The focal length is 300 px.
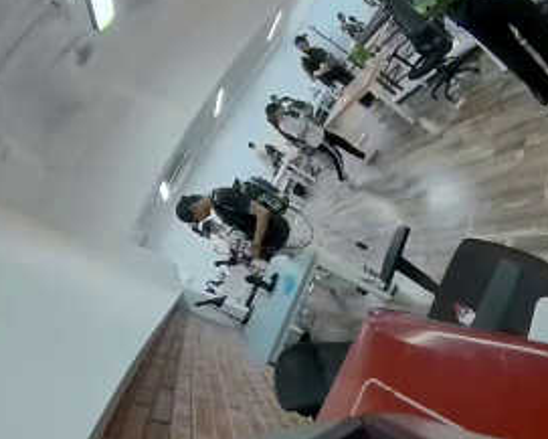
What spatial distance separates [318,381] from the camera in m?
0.90

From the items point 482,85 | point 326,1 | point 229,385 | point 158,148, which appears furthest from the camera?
point 326,1

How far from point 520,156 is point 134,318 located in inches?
90.91

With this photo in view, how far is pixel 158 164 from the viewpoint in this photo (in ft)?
11.07

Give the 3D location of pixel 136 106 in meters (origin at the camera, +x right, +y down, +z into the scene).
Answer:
(-1.510, -1.227, 3.281)

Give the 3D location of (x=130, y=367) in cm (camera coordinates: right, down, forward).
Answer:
(-35.8, 33.5, 67.2)

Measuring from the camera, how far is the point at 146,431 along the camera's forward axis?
0.62m

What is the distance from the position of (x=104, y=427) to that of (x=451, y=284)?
124.9cm

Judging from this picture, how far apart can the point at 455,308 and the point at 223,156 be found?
12.129ft

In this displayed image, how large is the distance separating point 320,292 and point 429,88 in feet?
9.51

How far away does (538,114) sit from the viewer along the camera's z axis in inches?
60.84

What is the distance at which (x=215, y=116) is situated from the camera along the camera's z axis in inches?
160.74

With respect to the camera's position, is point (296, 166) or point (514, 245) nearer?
point (514, 245)

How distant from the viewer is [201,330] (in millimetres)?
2221

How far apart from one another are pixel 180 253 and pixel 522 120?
3860mm

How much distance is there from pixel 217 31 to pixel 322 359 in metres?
3.79

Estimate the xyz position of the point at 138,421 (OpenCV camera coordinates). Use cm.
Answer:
(-36.3, 47.8, 65.4)

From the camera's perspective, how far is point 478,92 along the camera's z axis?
2344mm

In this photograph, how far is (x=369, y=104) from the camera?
13.899 ft

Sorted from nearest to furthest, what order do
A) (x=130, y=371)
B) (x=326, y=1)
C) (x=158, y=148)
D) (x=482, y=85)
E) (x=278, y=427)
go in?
(x=130, y=371), (x=278, y=427), (x=482, y=85), (x=158, y=148), (x=326, y=1)

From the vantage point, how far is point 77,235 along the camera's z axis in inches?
118.63

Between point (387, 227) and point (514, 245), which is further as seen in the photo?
point (387, 227)

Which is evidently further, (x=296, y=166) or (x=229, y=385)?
(x=296, y=166)
